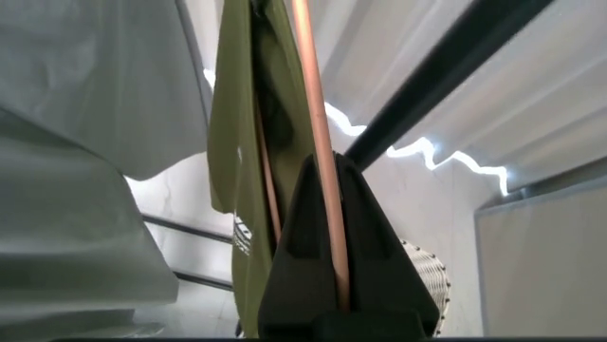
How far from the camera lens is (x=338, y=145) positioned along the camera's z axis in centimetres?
133.7

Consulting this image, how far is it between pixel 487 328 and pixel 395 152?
0.783m

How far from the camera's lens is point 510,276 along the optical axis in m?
1.141

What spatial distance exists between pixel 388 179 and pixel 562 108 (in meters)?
0.651

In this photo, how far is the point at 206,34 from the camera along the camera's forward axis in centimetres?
102.5

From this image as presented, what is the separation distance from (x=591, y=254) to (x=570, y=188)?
0.774 ft

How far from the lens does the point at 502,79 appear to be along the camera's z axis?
99.0cm

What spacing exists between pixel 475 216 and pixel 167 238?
4.253 ft

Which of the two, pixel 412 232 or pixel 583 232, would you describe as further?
pixel 412 232

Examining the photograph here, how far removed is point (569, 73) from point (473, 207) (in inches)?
26.67

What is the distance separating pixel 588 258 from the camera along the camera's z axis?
92.9cm

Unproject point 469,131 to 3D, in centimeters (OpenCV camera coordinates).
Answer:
(68.7, -16.1, 125.3)

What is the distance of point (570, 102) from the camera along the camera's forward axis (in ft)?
3.273

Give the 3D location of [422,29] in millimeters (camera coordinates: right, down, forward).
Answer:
(357, -417, 902)

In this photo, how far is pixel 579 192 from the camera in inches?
40.26

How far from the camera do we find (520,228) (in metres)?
1.172

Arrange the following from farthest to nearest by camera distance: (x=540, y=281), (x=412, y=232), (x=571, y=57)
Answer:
(x=412, y=232)
(x=540, y=281)
(x=571, y=57)

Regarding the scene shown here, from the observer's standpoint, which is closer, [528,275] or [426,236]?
[528,275]

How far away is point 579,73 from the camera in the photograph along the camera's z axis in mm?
903

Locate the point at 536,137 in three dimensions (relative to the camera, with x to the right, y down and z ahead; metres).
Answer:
(0.913, -0.130, 1.179)

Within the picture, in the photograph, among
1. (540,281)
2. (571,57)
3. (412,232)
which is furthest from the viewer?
(412,232)

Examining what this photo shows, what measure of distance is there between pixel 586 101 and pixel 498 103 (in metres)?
0.244
